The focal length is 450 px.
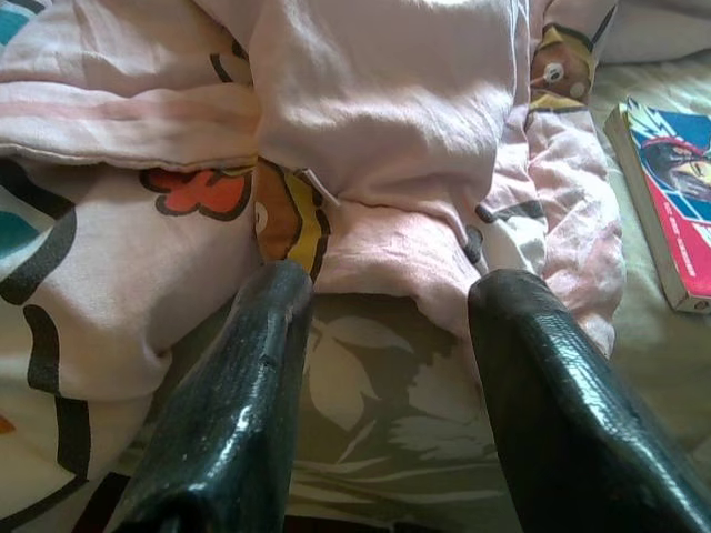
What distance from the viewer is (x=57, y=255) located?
164 millimetres

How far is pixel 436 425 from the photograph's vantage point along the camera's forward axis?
221 mm

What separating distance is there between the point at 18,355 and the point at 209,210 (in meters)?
0.085

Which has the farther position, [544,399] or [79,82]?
[79,82]

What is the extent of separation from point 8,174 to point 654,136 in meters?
0.346

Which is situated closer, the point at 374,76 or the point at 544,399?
the point at 544,399

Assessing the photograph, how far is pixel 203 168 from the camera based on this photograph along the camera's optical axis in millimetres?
198

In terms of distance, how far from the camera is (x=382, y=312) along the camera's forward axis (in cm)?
20.8

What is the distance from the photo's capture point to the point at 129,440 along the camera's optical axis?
188mm

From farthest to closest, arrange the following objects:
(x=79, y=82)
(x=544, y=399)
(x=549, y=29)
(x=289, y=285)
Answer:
1. (x=549, y=29)
2. (x=79, y=82)
3. (x=289, y=285)
4. (x=544, y=399)

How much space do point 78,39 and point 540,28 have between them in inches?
10.50

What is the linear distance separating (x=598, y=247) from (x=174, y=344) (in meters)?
0.203

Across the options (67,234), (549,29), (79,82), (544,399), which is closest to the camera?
(544,399)

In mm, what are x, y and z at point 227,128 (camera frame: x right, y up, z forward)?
(-60, 64, 203)

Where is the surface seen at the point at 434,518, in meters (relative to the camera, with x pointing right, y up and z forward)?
(0.052, -0.168, 0.297)

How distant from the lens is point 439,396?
8.13 inches

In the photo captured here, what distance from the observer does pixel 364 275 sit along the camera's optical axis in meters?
0.172

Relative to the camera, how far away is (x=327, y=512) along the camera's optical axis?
299 millimetres

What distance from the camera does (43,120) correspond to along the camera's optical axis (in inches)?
6.95

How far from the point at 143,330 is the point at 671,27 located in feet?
1.420

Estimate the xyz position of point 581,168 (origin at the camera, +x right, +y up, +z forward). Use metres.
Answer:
(0.127, 0.056, 0.251)

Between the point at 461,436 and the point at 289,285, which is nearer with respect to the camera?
the point at 289,285

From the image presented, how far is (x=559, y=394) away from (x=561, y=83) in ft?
0.923
